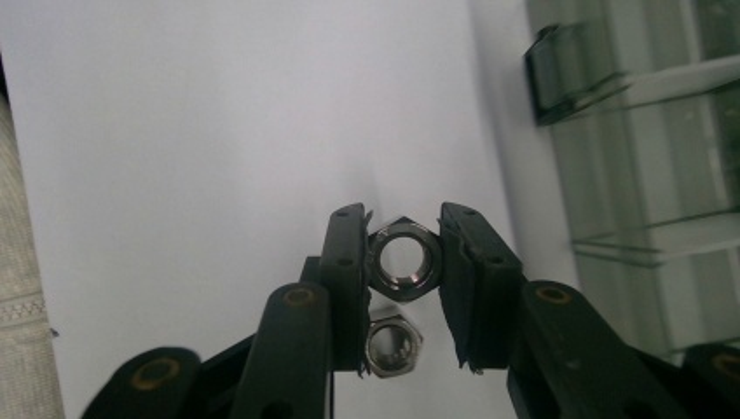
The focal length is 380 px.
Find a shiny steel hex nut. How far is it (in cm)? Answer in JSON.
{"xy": [393, 339], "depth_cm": 13.9}
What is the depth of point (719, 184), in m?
0.143
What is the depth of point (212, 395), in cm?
6.0
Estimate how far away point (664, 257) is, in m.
0.140
